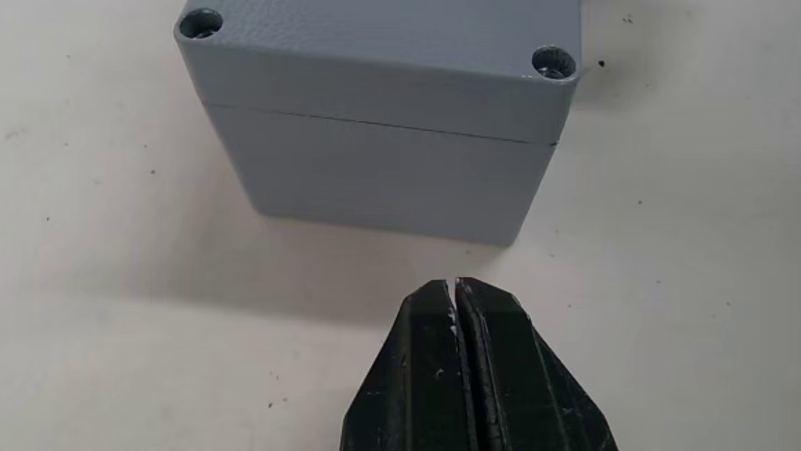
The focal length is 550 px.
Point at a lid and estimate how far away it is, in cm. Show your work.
Position in the image: (372, 18)
Endpoints: (177, 31), (579, 31)
Size in the image = 579 - 177 = 402 px
True size ≈ 6.9 cm
Distance = focal length × true size / size in the image = 550 × 6.9 / 402 = 9.4 cm
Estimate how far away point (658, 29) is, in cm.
17.5
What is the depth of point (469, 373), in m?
0.07
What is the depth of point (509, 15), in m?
0.09
